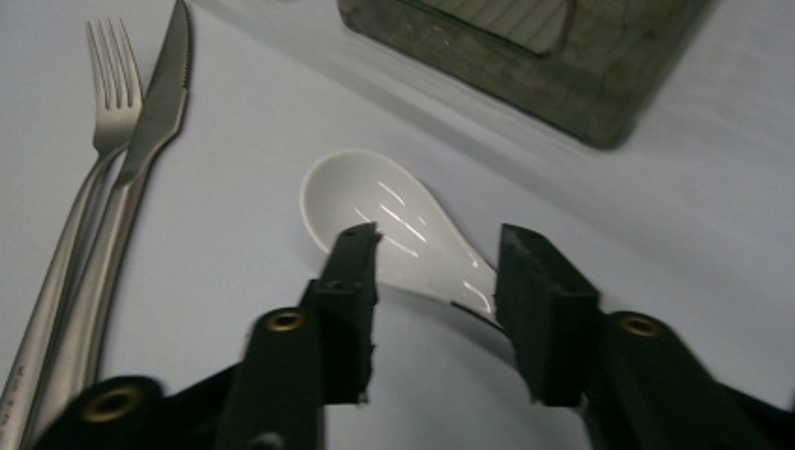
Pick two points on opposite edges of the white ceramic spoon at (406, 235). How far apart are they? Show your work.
Real size ~ 3.8 cm
Endpoints: (380, 282), (430, 194)
Apparent size = sqrt((430 - 380)**2 + (282 - 194)**2) = 101 px
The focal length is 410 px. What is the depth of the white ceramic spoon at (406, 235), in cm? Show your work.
Distance from the camera = focal length * real size / apparent size = 410 * 3.8 / 101 = 15.4 cm
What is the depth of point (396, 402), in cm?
12.9
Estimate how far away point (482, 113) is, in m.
0.172
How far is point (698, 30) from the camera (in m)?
0.177
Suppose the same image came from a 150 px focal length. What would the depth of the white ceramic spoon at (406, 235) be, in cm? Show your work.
Distance from the camera = focal length * real size / apparent size = 150 * 3.8 / 101 = 5.6 cm
